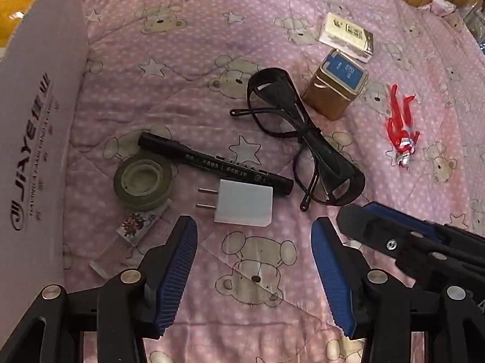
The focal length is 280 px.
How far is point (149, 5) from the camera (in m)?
0.30
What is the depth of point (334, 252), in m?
0.09
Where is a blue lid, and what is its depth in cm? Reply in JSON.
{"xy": [338, 82], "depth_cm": 25.2}
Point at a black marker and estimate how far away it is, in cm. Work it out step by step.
Position in the image: (215, 164)
Edge pixels: (138, 139), (292, 190)
Span in pixels = √((292 − 138)² + (190 − 139)²) = 162 px
Real span ≈ 13.5 cm
Distance from the camera = focal length × real span / span in pixels = 280 × 13.5 / 162 = 23.3 cm
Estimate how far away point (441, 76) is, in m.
0.38
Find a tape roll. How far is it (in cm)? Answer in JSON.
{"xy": [142, 177], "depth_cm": 20.7}
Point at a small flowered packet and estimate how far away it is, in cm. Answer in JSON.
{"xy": [137, 226], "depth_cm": 18.8}
